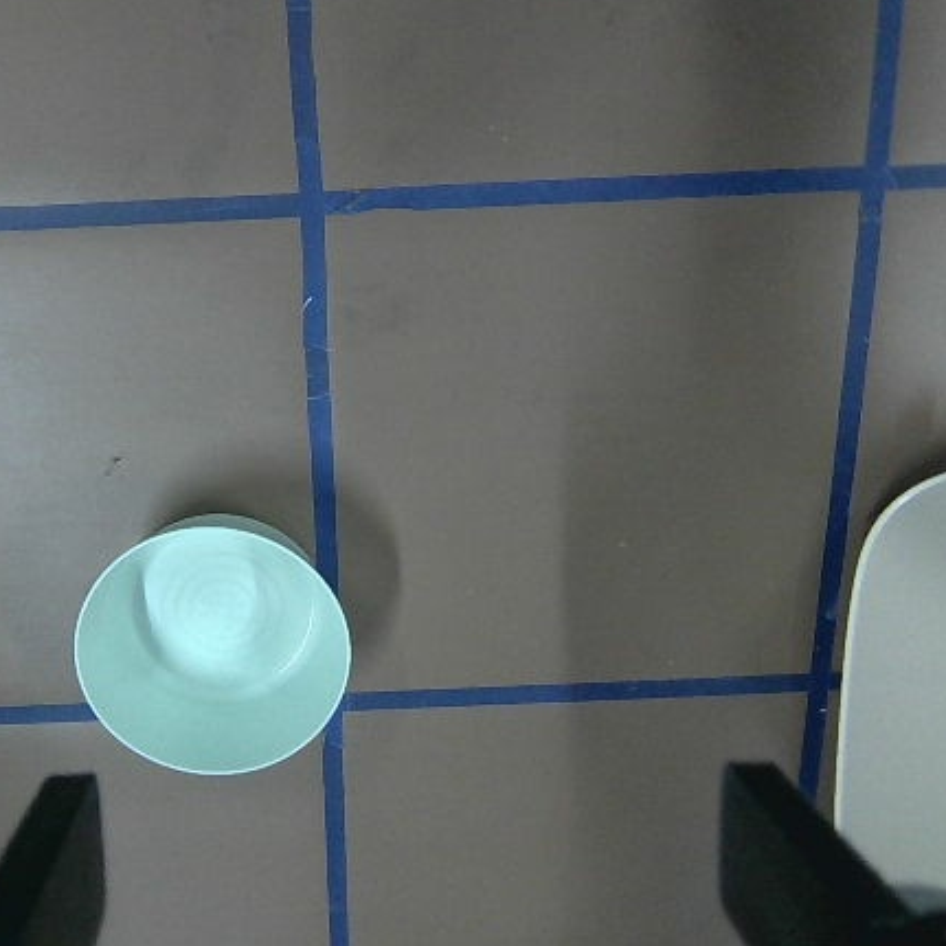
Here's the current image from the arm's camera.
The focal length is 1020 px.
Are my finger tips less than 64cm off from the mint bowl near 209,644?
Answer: yep
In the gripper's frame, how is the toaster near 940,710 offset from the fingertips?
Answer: 28.3cm to the right, then 11.7cm down, then 32.2cm forward
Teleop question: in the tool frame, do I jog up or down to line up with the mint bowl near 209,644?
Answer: down
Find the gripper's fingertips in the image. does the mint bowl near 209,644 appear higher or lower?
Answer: higher
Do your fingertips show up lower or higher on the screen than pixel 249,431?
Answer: lower
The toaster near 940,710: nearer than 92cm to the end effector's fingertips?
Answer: yep
